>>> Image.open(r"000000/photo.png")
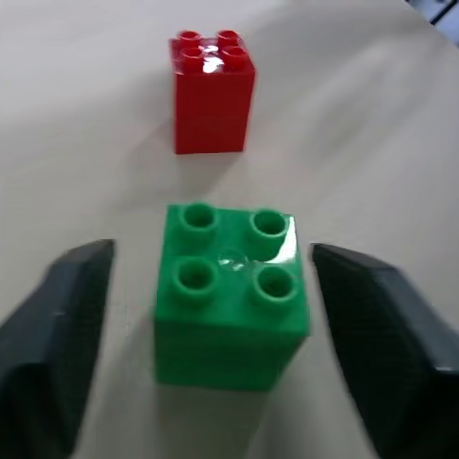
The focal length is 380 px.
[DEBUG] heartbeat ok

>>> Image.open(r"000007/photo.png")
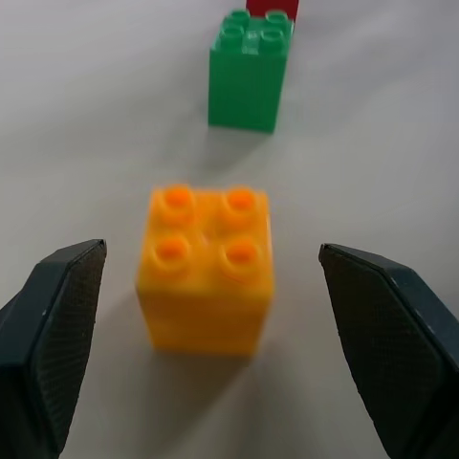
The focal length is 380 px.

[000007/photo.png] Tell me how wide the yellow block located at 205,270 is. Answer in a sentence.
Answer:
The yellow block located at 205,270 is approximately 2.9 cm in width.
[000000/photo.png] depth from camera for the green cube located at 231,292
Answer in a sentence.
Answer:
The range from the camera to the green cube located at 231,292 is 8.2 cm.
